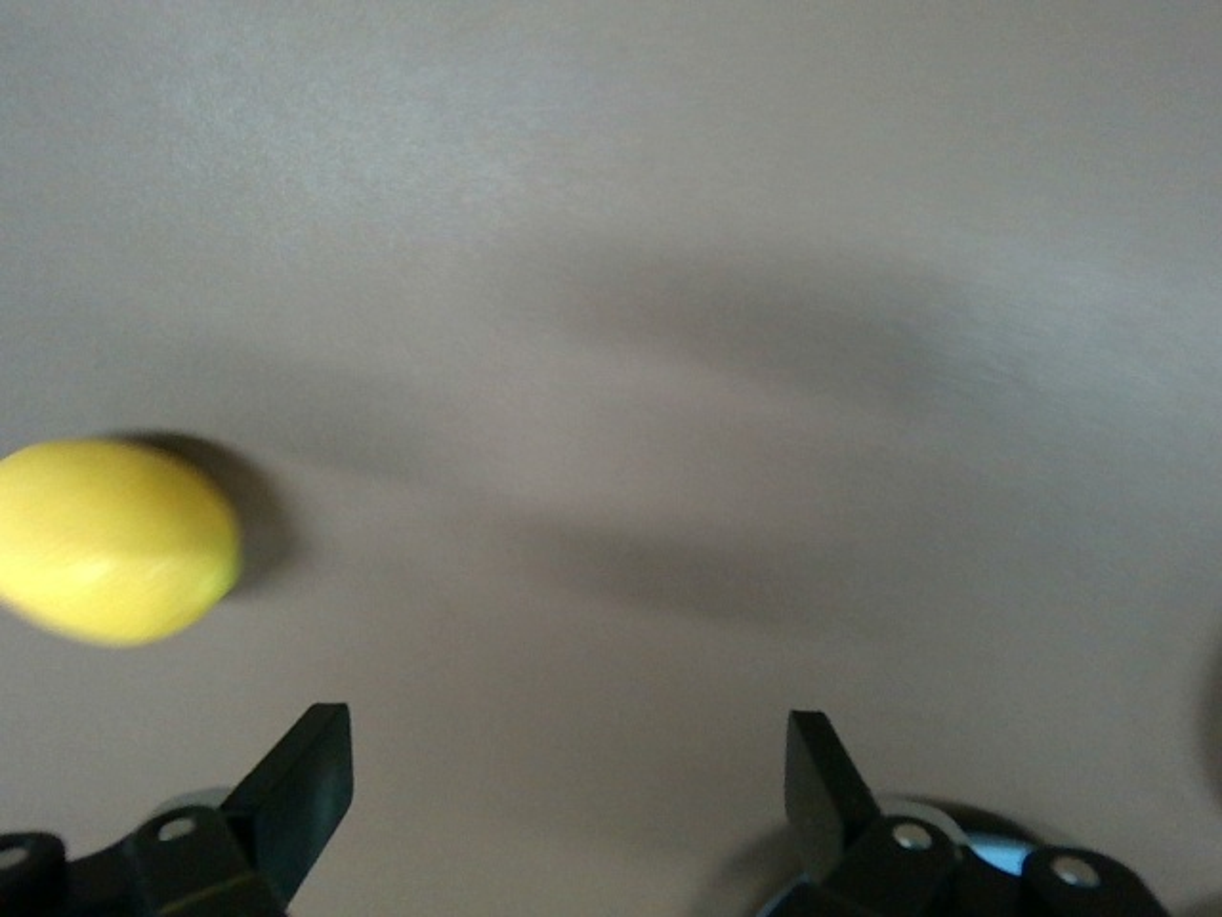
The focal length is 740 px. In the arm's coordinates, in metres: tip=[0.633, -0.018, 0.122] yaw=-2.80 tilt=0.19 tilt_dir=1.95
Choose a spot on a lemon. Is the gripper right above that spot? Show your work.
Lemon: pixel (117, 541)
Spot straight below the gripper: (587, 542)
Gap right in the image ≈ -0.142 m
Gap up in the image ≈ 0.026 m
Image right, in the arm's axes = (cos(yaw), sin(yaw)) = (cos(-2.80), sin(-2.80)) = (-0.942, -0.335)
Image up, in the arm's axes = (-sin(yaw), cos(yaw)) = (0.335, -0.942)
Move = gap right * image right + gap up * image up = -0.142 * (-0.942, -0.335) + 0.026 * (0.335, -0.942) = (0.142, 0.023) m
Target = tip + move = (0.633, -0.018) + (0.142, 0.023) = (0.775, 0.005) m
Distance to move = sqrt(0.142^2 + 0.023^2) = 0.144 m
Lined up (within 0.02 m)? 0.144 >= 0.02, so no
